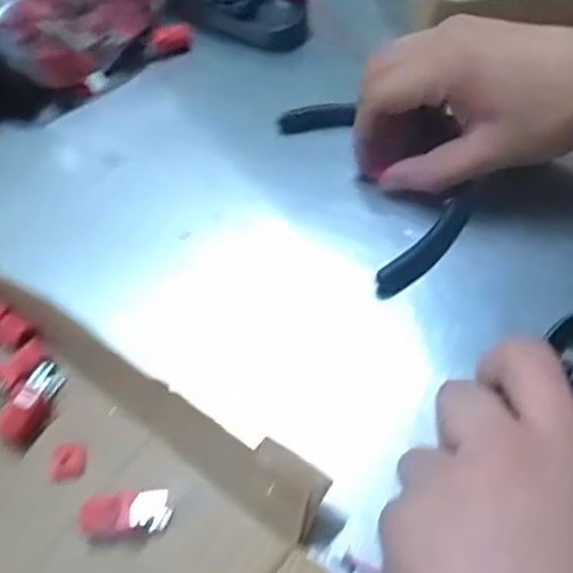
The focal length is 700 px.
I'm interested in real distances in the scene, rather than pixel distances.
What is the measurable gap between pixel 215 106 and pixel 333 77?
82mm

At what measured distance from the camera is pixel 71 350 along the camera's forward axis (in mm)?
315

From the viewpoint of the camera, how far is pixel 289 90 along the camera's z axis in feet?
1.52

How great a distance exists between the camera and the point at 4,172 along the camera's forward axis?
0.46 meters

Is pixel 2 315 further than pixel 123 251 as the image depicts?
No

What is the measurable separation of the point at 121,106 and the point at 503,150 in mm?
259

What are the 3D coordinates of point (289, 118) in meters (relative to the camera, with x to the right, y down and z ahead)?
(0.002, -0.101, 0.411)

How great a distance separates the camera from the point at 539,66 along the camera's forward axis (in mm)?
328

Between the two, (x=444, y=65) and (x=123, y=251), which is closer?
(x=444, y=65)

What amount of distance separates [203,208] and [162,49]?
0.356 ft

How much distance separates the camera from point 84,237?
47.5 centimetres

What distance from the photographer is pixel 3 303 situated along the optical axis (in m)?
0.34

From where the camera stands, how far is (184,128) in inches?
18.63

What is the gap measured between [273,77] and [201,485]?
276mm

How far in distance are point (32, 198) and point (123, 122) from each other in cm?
7.9

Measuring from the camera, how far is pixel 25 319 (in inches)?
13.22

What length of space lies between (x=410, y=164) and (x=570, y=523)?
0.663 feet

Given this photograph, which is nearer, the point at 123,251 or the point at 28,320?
the point at 28,320

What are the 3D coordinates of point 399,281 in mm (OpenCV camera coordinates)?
(57, -3, 348)

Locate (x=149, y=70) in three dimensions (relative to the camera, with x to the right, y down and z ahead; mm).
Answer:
(-91, -144, 460)

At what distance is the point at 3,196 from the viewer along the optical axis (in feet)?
1.52
